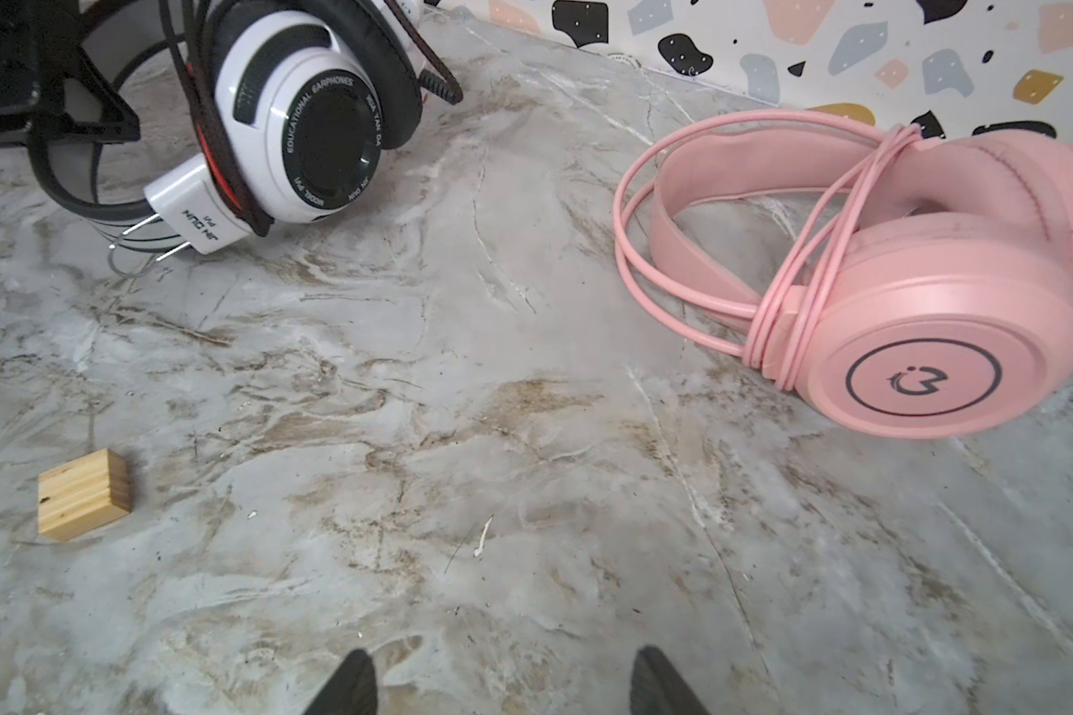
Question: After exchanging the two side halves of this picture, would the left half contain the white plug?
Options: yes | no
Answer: no

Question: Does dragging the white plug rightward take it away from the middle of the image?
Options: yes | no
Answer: no

